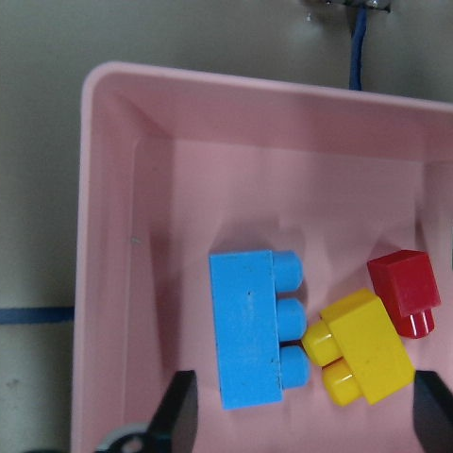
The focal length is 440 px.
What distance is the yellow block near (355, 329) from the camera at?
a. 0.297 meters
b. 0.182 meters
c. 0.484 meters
a.
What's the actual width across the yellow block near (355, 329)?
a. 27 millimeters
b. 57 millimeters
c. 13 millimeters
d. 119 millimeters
b.
